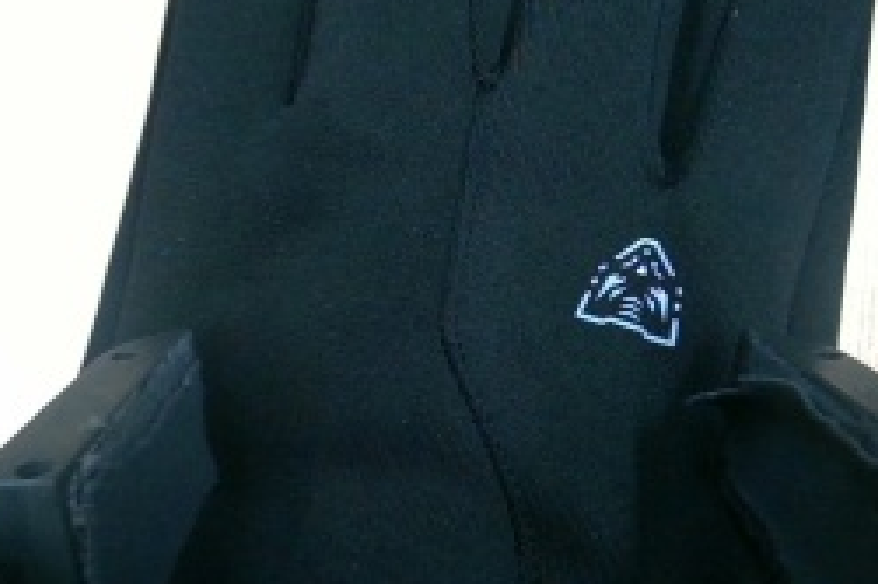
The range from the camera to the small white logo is 10 centimeters.
